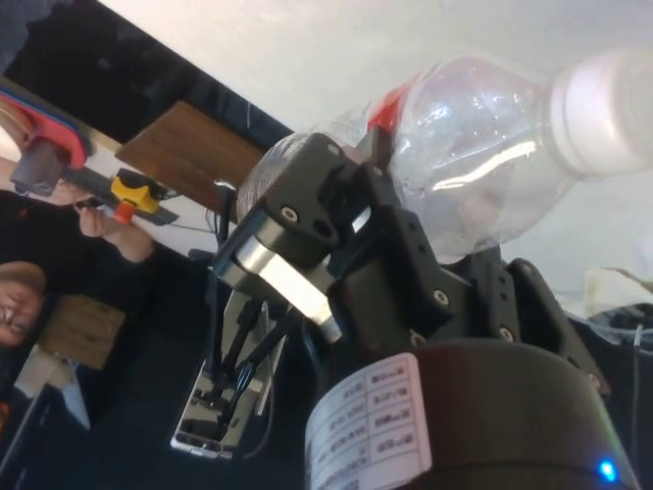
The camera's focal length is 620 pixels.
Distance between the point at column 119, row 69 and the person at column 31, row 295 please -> 1.042m.
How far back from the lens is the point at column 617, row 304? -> 0.824m.
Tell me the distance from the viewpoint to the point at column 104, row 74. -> 1.056m.
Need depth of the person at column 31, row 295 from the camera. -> 1.820m.
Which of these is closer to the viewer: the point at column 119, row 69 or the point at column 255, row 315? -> The point at column 119, row 69.
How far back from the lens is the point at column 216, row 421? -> 1.112m.
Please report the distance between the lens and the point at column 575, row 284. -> 0.856m.
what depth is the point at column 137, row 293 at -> 3.477m.
